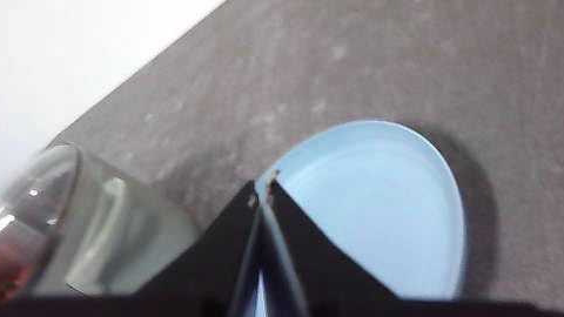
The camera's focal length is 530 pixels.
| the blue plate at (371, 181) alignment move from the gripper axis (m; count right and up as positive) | (0.074, -0.111) |
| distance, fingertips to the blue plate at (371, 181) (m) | 0.234 |
